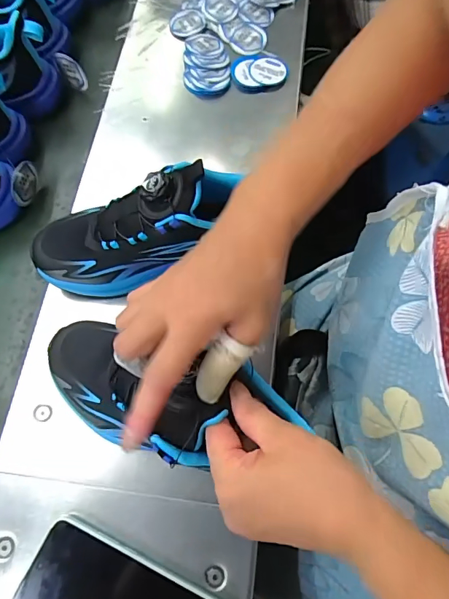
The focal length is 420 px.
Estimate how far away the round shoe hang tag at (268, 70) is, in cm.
52.5
